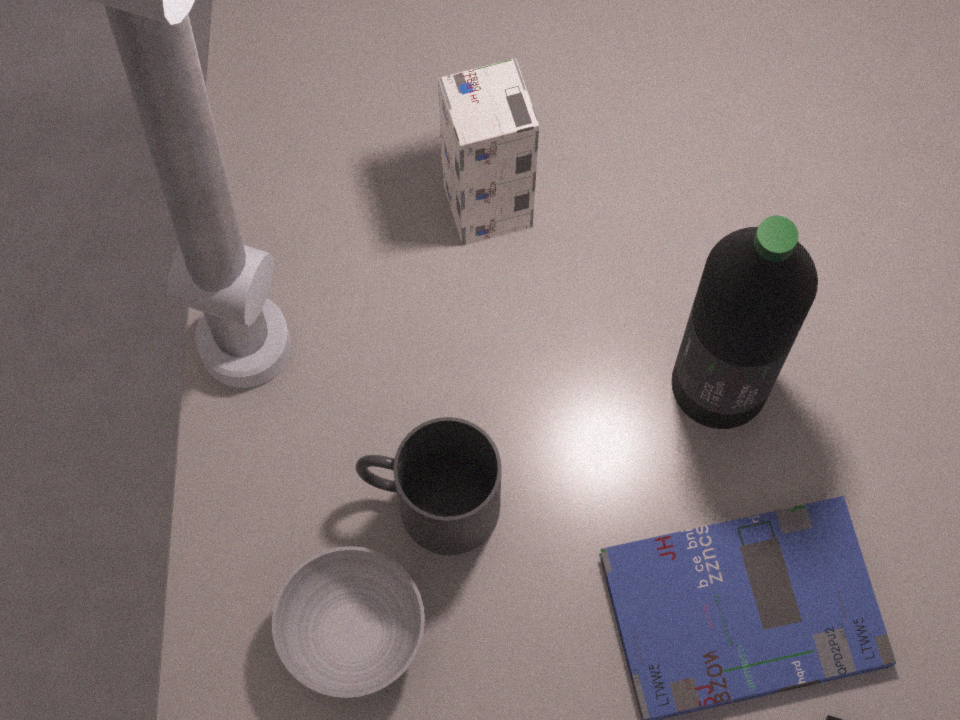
Input: Depth of the mug at <443, 484> from the viewer? Use cm.
Output: 145 cm.
Input: How far into the scene is the bowl at <348, 621>, counting from the camera? Use cm.
Output: 140 cm.
Input: At what distance from the camera does the bottle at <743, 323> appear? Use cm.
Output: 125 cm, roughly.
